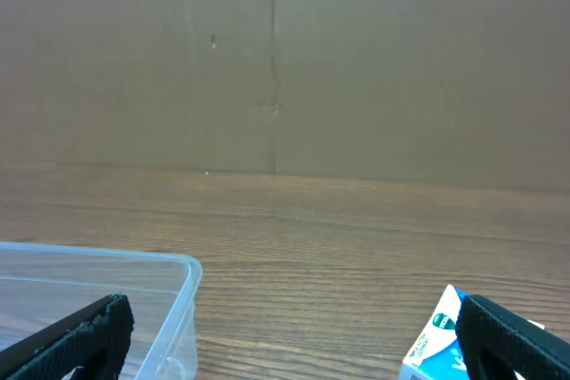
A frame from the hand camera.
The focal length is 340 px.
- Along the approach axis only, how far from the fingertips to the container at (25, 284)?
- 15.4 cm
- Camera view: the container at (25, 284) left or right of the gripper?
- left
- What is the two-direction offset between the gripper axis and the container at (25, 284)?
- left 22.4 cm / down 12.2 cm
